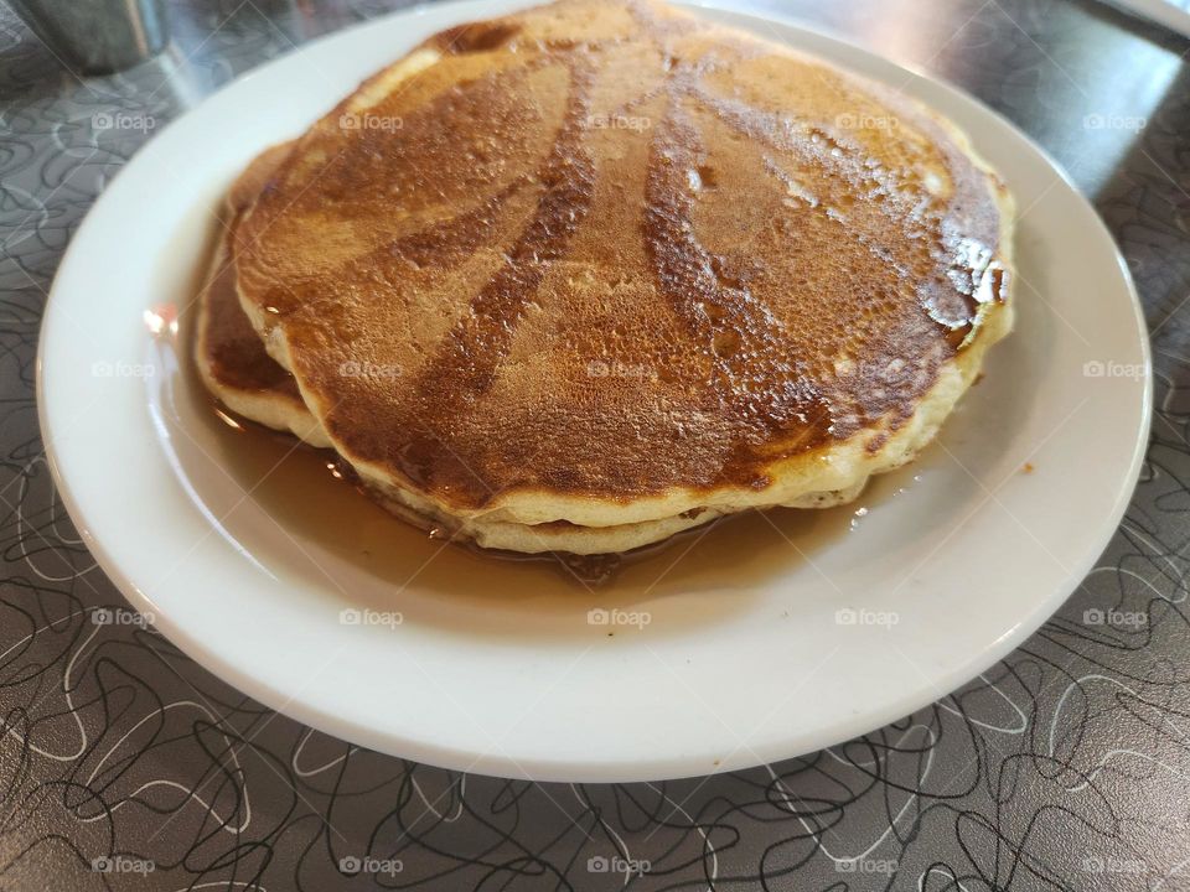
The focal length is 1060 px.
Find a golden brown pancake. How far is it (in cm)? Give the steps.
Location: (284, 411)
Endpoints: (200, 307), (819, 506)
Apparent span = √((819 - 200)² + (506 - 307)²) = 650 px
Actual span ≈ 14.0 cm
Depth = focal length · actual span / apparent span = 1060 · 14.0 / 650 = 22.8 cm
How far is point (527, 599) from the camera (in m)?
0.209
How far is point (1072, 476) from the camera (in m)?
0.209
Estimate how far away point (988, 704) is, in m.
0.211
